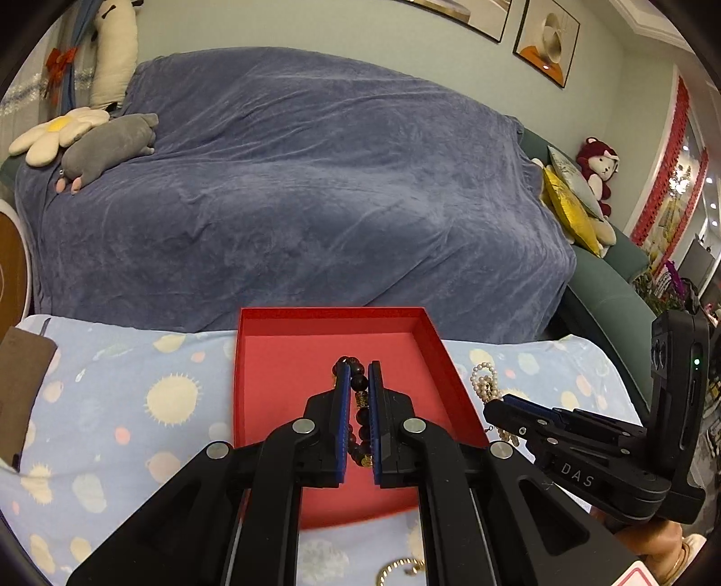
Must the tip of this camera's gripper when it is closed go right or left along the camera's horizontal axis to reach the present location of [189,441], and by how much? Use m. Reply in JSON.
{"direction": "left", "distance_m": 0.172}

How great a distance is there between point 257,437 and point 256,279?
0.54 m

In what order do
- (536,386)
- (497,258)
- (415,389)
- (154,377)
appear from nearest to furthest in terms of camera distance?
(154,377)
(415,389)
(536,386)
(497,258)

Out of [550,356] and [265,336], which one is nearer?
[265,336]

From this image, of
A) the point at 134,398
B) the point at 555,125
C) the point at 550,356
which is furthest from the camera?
the point at 555,125

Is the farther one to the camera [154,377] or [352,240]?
[352,240]

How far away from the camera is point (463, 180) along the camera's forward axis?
1032 millimetres

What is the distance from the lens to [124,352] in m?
0.25

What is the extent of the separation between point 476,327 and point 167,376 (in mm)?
910

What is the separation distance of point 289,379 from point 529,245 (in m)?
0.97

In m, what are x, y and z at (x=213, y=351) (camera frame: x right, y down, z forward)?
(-0.180, 0.058, 0.302)

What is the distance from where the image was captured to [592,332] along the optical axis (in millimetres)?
834

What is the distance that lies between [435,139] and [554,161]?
85.5 centimetres

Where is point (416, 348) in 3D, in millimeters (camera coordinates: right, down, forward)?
(76, 64, 384)

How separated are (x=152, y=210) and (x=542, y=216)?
58.31 inches

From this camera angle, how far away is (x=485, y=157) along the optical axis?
1099 millimetres

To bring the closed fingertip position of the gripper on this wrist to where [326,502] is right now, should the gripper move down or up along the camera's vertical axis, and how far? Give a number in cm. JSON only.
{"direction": "down", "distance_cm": 15.3}

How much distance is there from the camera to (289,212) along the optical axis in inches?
26.16

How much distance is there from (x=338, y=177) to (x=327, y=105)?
36.4 centimetres

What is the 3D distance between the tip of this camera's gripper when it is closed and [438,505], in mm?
84

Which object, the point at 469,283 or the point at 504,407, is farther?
the point at 469,283

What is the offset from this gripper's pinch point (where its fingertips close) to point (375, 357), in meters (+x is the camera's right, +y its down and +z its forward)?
(0.017, 0.035, 0.226)

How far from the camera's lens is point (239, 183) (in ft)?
2.21

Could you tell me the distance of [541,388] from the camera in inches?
14.96

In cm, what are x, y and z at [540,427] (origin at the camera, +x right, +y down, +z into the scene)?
(10.6, 7.3, 12.8)

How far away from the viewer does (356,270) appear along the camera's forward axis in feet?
2.48

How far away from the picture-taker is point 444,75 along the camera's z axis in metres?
1.04
